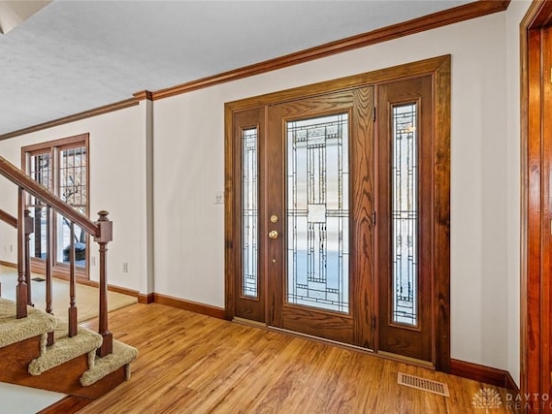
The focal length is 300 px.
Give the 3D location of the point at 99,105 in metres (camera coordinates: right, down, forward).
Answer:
(-2.36, -1.36, 3.88)

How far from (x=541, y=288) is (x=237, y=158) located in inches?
95.0

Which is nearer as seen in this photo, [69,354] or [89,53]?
[69,354]

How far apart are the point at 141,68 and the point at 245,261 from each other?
213cm

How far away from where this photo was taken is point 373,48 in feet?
7.64

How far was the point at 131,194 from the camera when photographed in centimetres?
380

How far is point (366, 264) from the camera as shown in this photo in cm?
236

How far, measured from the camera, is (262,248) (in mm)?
2814

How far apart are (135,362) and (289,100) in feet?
8.13

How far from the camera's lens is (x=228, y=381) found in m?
2.00

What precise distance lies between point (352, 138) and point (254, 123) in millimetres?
965

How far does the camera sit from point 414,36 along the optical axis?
2.19m

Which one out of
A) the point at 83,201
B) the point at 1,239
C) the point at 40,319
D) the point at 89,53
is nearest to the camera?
the point at 40,319

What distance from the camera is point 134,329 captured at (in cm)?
278

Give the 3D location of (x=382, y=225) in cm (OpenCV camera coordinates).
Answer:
(82, 14, 230)

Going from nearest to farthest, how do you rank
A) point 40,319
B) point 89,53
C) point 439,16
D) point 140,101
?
point 40,319, point 439,16, point 89,53, point 140,101

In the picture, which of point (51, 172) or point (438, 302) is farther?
point (51, 172)

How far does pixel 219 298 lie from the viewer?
308cm

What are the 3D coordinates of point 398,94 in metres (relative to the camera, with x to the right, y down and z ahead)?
(0.91, -0.84, 2.24)

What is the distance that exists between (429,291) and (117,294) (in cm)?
360

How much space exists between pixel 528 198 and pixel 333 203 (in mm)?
1253

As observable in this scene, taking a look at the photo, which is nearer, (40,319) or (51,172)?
(40,319)

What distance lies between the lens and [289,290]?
107 inches
